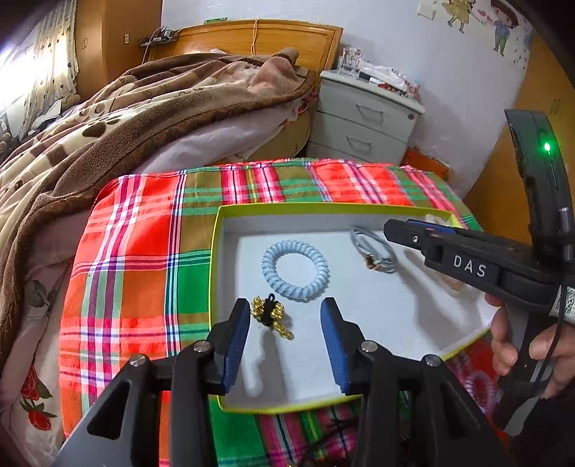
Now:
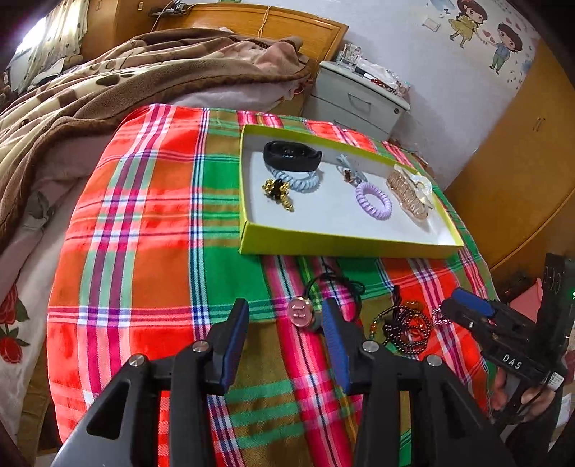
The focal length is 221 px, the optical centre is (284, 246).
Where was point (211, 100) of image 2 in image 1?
[200, 143]
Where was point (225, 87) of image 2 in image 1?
[214, 124]
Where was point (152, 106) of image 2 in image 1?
[120, 180]
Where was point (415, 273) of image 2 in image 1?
hidden
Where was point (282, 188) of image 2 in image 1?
[274, 314]
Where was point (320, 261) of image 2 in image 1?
hidden
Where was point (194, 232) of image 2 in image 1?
hidden
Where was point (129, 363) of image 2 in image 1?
on the gripper
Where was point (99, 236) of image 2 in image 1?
[86, 377]
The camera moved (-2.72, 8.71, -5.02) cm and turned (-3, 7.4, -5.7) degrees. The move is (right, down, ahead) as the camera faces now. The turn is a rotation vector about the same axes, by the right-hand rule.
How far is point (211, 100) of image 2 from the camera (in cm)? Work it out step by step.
In image 1: (200, 143)
Lens distortion: too large to triangulate
Estimated depth ≈ 39.2 cm
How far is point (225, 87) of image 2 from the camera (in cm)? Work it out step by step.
In image 1: (214, 124)
Lens distortion: too large to triangulate
Estimated depth ≈ 40.9 cm
